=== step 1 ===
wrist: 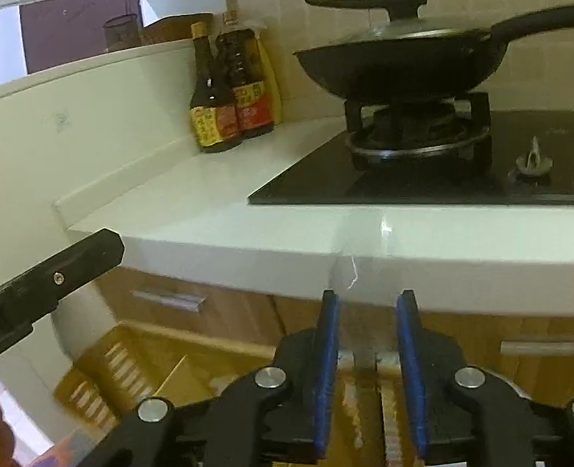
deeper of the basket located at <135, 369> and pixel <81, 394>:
basket located at <135, 369>
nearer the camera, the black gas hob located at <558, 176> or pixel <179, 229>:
black gas hob located at <558, 176>
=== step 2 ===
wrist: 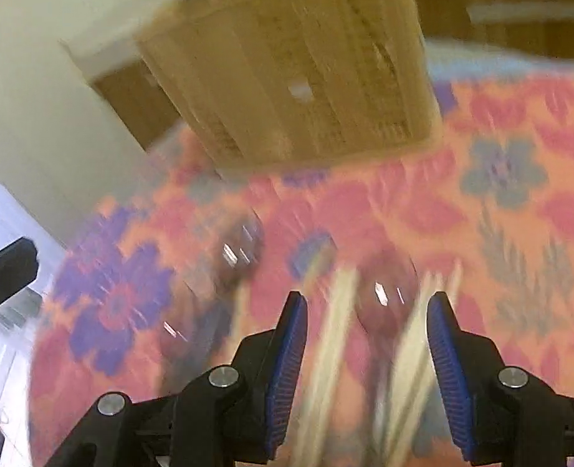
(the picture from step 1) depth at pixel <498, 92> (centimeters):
67.3
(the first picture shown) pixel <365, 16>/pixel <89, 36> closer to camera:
pixel <365, 16>
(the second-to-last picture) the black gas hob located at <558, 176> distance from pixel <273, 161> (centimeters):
42.3
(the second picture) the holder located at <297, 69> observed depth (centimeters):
21.8
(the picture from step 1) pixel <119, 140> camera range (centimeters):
66.5
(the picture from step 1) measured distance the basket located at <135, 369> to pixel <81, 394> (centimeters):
4.2
